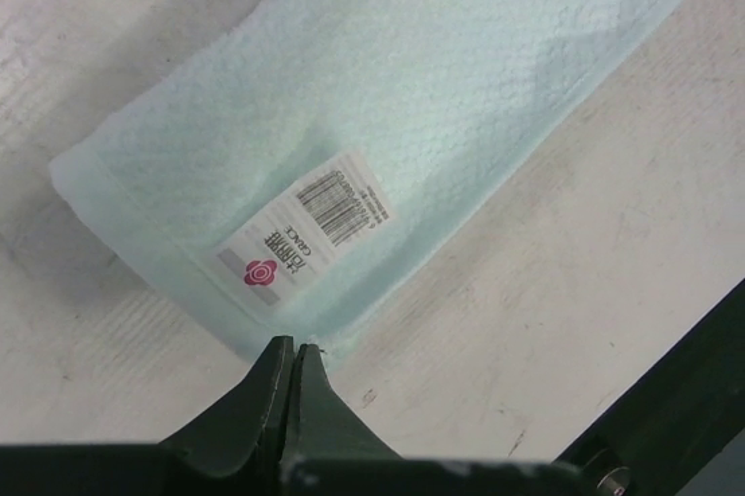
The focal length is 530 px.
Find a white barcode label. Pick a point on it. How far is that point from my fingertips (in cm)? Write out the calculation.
Where the fingertips would meet: pixel (294, 354), depth ≈ 14.9 cm
White barcode label: pixel (308, 227), depth ≈ 16.4 cm
Forward = object depth − fingertip depth = 16.4 − 14.9 = 1.5 cm
Right of the fingertips ≈ 0.4 cm
Down from the fingertips ≈ -3.7 cm
Straight-line distance = √(forward² + right² + down²) = √(1.5² + 0.4² + (-3.7)²) = 4.0 cm
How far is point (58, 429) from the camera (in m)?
0.182
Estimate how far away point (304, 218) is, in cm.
16.2
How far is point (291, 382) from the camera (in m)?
0.111
